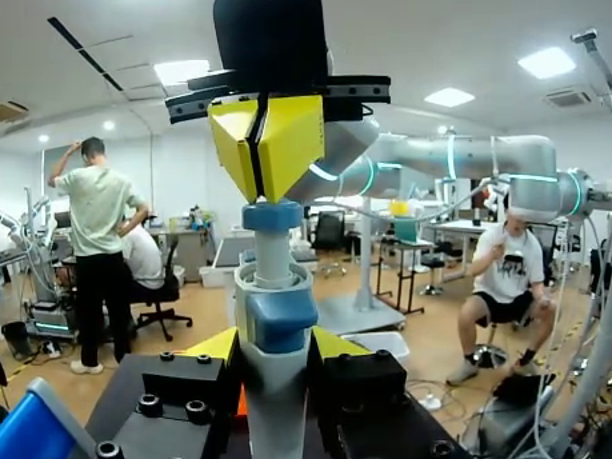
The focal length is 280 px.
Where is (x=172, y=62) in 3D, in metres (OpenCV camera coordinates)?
(-1.306, -1.713, 2.273)

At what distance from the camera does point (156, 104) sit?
3179 millimetres

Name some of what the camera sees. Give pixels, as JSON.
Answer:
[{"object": "pipette", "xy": [279, 331]}]

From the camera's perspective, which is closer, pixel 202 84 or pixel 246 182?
pixel 246 182

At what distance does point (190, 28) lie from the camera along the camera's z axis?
1762mm

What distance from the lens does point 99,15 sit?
3.843 feet

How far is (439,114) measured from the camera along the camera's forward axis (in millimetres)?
4483

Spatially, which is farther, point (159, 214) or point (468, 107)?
point (159, 214)

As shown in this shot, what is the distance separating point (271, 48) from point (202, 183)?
5.191m

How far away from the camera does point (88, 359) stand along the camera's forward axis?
1.442 m

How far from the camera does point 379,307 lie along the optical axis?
2616mm

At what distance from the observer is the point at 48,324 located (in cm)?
159.7

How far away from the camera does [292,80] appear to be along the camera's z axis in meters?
0.147

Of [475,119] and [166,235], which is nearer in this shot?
[166,235]

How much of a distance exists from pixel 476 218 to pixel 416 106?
88.86 inches

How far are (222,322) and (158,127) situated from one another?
11.858ft

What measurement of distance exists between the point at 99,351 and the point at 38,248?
115.7cm

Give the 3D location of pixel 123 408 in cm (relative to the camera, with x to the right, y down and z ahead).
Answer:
(-37.1, 39.0, 41.7)
